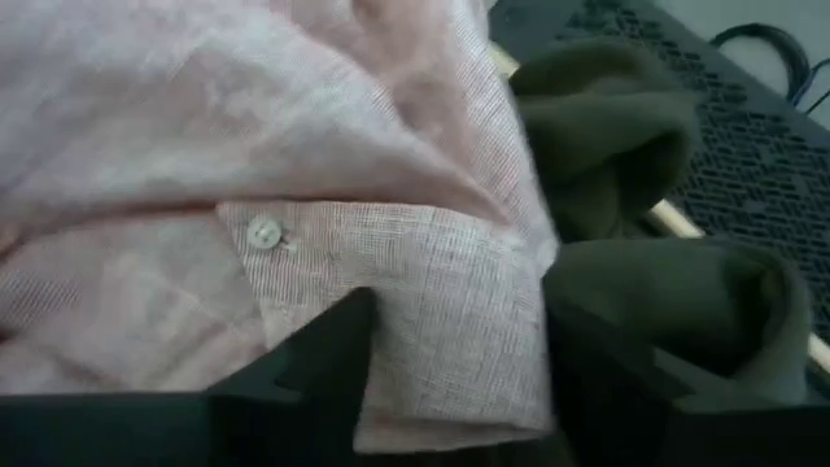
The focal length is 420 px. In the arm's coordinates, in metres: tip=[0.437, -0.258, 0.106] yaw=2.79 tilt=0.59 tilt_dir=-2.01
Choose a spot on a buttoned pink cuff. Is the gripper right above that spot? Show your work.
Buttoned pink cuff: pixel (391, 292)
Spot straight below the gripper: (456, 308)
Offset right in the picture ≈ -0.017 m
Offset up in the picture ≈ 0.002 m
Picture right, in the arm's axes = (cos(yaw), sin(yaw)) = (cos(2.79), sin(2.79)) = (-0.939, 0.344)
Picture up, in the arm's axes = (-sin(yaw), cos(yaw)) = (-0.344, -0.939)
Move = offset right × picture right + offset up × picture up = -0.017 × (-0.939, 0.344) + 0.002 × (-0.344, -0.939) = (0.015, -0.008) m
Goal = tip + move = (0.437, -0.258) + (0.015, -0.008) = (0.452, -0.266) m
Length of the move = √(0.015² + (-0.008)²) = 0.017 m
Lined up (within 0.02 m)? 0.017 < 0.02, so yes
